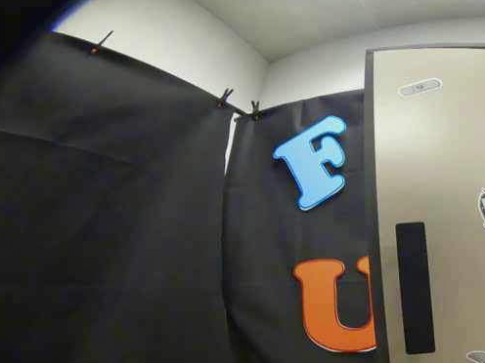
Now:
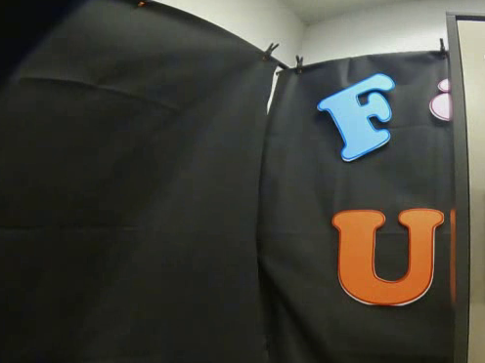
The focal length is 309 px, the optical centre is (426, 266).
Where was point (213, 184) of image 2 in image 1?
[178, 239]
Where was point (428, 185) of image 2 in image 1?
hidden
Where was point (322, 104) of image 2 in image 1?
[277, 152]
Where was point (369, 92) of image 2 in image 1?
[321, 136]
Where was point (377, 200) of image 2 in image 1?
[336, 248]
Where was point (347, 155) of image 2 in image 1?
[304, 204]
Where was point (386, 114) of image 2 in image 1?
[339, 159]
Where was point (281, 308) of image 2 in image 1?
[253, 357]
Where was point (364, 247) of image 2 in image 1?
[326, 296]
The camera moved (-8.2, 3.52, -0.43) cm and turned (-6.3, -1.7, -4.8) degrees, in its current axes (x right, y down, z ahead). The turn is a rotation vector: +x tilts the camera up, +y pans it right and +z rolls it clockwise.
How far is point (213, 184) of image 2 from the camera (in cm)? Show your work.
In image 1: (178, 239)
Lens distortion: too large to triangulate
Depth by eye ≈ 64.5 cm
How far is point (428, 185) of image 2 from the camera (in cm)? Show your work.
In image 1: hidden, so can't triangulate
Depth by eye ≈ 78.5 cm
